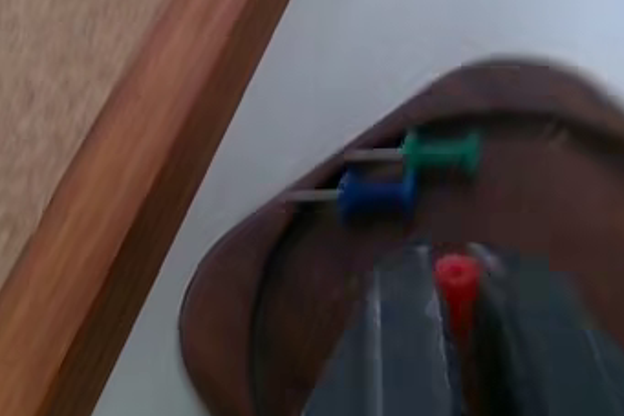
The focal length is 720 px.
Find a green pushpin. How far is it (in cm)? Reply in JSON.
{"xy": [423, 154], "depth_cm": 13.3}
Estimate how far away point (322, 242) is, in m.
0.13
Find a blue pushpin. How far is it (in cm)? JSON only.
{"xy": [359, 197], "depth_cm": 12.9}
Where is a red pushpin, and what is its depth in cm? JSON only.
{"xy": [456, 270], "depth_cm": 9.1}
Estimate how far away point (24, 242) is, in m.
0.14
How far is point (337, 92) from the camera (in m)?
0.15
